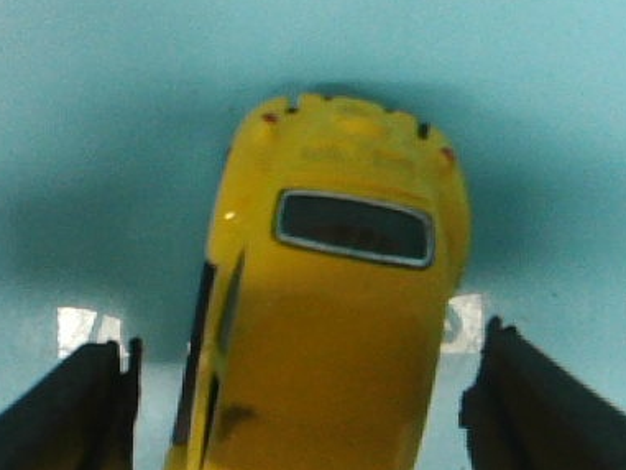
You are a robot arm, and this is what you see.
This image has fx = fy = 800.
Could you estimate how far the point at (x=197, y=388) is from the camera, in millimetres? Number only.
133
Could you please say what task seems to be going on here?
The gripper seems to be positioned to pick up a yellow toy car from a blue surface.
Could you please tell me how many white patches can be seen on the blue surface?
Two
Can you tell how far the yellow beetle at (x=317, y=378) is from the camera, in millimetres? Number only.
127
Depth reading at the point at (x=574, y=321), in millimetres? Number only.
174
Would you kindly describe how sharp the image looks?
Rather blurry and low resolution
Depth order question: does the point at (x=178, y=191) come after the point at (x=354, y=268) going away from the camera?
yes
